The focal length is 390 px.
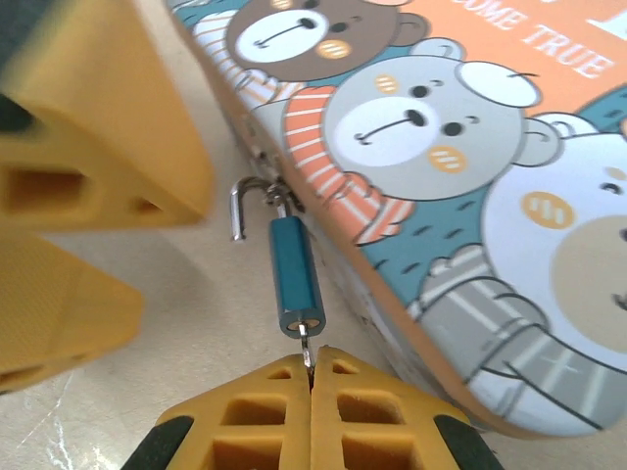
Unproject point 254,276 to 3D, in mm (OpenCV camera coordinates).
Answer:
(-23, 18, 154)

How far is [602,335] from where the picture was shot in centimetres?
6.1

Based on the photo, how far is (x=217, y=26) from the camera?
0.376 ft

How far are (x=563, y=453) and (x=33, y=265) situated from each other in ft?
0.51

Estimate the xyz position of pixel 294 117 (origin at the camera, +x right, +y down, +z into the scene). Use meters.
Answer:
(-0.004, -0.027, 0.092)

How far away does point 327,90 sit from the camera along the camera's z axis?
95 mm

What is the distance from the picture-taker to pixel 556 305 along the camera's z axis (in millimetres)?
64

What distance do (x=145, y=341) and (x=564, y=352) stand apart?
5.40 inches

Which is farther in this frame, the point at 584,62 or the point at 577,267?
the point at 584,62

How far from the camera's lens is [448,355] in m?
0.06

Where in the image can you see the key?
[307,348]

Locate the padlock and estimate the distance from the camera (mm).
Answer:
(294,275), 94 mm

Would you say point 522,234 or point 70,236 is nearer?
point 522,234

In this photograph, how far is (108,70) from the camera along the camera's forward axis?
46mm

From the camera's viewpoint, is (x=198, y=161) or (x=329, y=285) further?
(x=329, y=285)

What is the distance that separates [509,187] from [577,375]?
3.5 cm

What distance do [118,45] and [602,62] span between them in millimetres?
98

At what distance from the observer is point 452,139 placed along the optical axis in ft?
0.27

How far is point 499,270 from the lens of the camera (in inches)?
2.68
